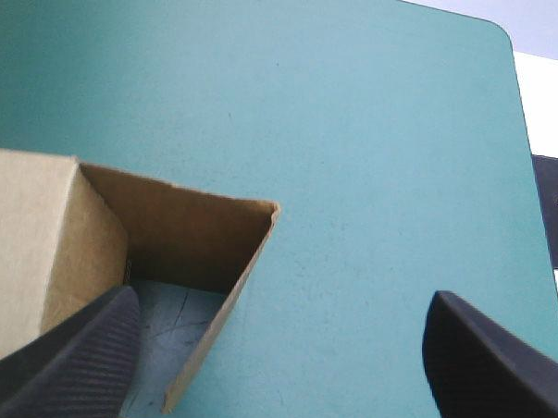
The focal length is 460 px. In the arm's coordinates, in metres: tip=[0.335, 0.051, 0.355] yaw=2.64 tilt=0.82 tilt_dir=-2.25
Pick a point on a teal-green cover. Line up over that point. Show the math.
Teal-green cover: pixel (366, 115)
Where the gripper would land: (209, 383)
Gap right in the image ≈ 0.153 m
Gap up in the image ≈ 0.285 m
Image right, in the arm's axes = (cos(yaw), sin(yaw)) = (cos(2.64), sin(2.64)) = (-0.877, 0.481)
Image up, in the arm's axes = (-sin(yaw), cos(yaw)) = (-0.481, -0.877)
Move = gap right × image right + gap up × image up = 0.153 × (-0.877, 0.481) + 0.285 × (-0.481, -0.877) = (-0.271, -0.176) m
Goal = tip + move = (0.335, 0.051) + (-0.271, -0.176) = (0.064, -0.125) m
Distance to move = √((-0.271)² + (-0.176)²) = 0.323 m
Lined up already (within 0.02 m)? 0.323 ≥ 0.02, so no
